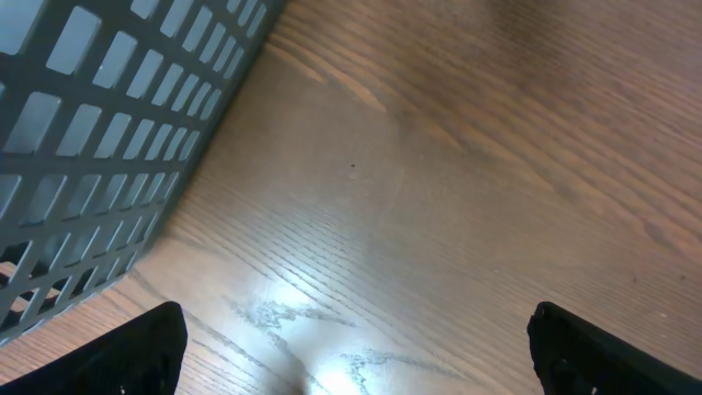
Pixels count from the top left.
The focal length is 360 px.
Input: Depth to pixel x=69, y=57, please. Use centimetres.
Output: In camera coordinates, pixel x=69, y=57 has a depth of 13.6 centimetres.
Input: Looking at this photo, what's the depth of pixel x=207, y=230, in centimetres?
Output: Pixel x=207, y=230 lies at roughly 33.1 centimetres from the camera.
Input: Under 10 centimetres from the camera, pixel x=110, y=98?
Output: no
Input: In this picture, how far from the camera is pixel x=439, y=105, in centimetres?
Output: Pixel x=439, y=105 is at a depth of 31.3 centimetres.
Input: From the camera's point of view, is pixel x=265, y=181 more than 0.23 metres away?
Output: yes
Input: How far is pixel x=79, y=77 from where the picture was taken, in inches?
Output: The estimated depth of pixel x=79, y=77 from the camera is 5.7 inches.
